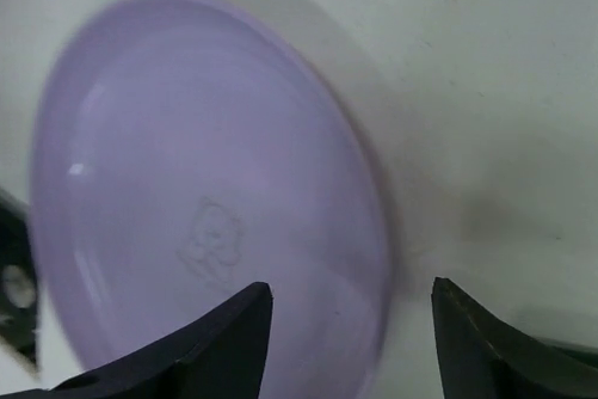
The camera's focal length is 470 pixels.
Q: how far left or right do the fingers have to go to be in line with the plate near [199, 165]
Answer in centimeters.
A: Left by 6.7 centimeters
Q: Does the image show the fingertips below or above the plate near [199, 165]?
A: Below
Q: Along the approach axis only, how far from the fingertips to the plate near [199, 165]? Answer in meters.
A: Roughly 0.071 meters
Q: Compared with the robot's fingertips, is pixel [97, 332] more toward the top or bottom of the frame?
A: Bottom
